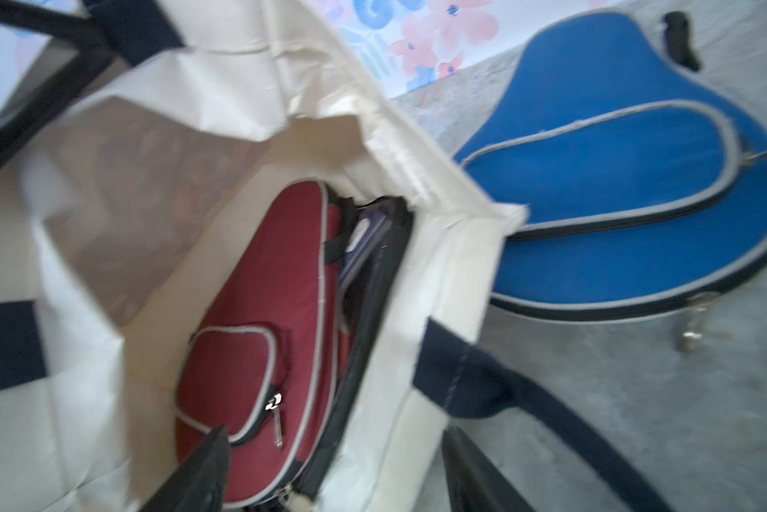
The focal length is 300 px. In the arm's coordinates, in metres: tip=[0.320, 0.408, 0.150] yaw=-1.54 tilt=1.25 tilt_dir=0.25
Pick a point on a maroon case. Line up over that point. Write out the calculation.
Maroon case: at (266, 305)
Spot straight below the gripper: (472, 498)
Offset right in the picture ≈ -0.133 m
Offset up in the picture ≈ 0.139 m
Picture right, in the arm's axes = (cos(yaw), sin(yaw)) = (cos(-1.54), sin(-1.54)) = (0.031, -1.000)
Picture up, in the arm's axes = (-sin(yaw), cos(yaw)) = (1.000, 0.031)
Move = offset right × picture right + offset up × picture up = -0.133 × (0.031, -1.000) + 0.139 × (1.000, 0.031) = (0.135, 0.137) m
Goal = tip + move = (0.320, 0.408) + (0.135, 0.137) = (0.455, 0.545) m
Length of the move = √(0.135² + 0.137²) = 0.192 m
Lined up before the move (within 0.02 m)? 0.192 ≥ 0.02, so no
